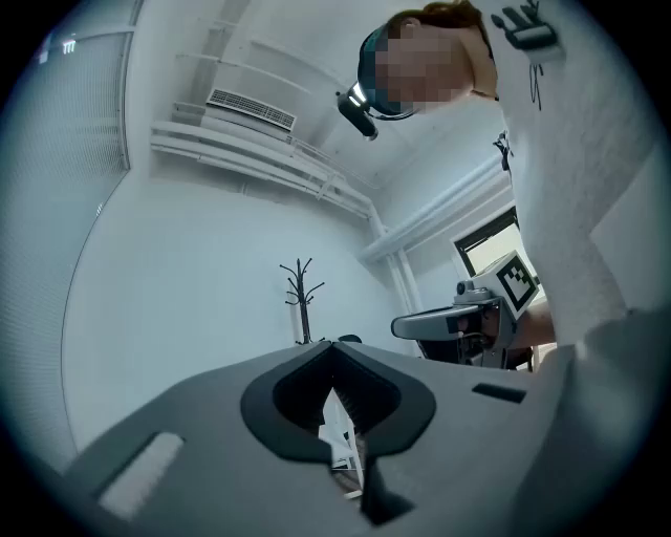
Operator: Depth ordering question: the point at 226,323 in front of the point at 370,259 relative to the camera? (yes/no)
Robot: Yes
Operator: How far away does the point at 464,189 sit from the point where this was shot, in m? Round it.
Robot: Approx. 1.3 m
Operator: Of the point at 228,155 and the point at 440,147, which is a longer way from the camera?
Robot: The point at 440,147
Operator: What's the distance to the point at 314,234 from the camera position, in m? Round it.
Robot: Approx. 2.0 m
